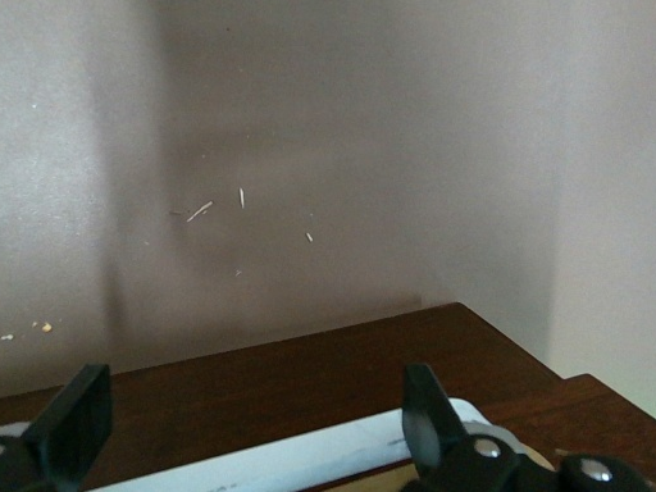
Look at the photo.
how much to nudge the hand left or right for the white handle seen at (309,460) -> 1.9cm to the right
How far forward of the tool tip is the white handle seen at (309,460), along the tool axis? -> 1.8cm
